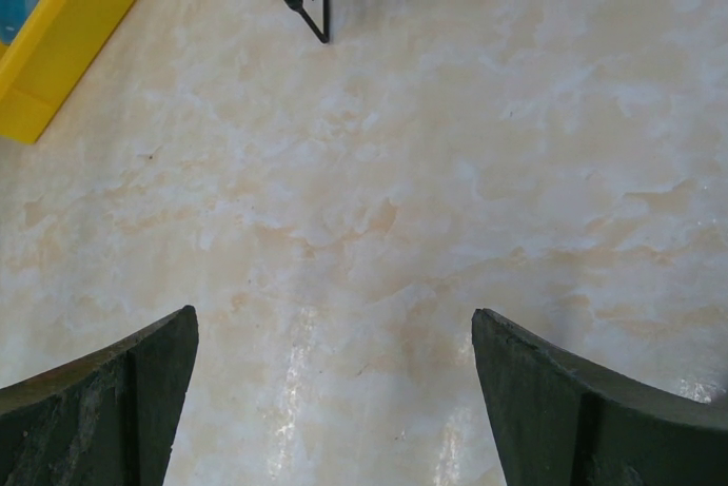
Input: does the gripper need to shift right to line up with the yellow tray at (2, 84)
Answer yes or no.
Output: no
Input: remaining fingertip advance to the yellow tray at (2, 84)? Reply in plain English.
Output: The forward offset of the yellow tray at (2, 84) from the gripper's fingertips along the approach axis is 10.9 inches.
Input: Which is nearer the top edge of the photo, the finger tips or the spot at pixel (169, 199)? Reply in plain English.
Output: The spot at pixel (169, 199) is nearer the top of the photo than the finger tips.
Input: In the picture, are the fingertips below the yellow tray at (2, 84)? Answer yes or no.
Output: Yes.
